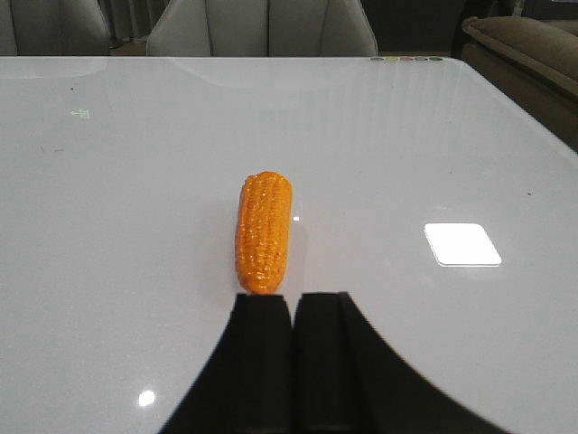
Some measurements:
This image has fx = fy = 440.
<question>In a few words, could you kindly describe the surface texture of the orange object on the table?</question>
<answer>Bumpy, like rows of corn kernels</answer>
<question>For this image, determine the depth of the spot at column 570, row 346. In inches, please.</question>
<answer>11.7 inches</answer>
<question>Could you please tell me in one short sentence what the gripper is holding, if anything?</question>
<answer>The gripper does not appear to be holding anything.</answer>
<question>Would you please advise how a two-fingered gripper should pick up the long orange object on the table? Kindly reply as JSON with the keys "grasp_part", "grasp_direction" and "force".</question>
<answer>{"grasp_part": "middle of its length", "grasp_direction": "across its narrow width", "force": "gentle but firm"}</answer>
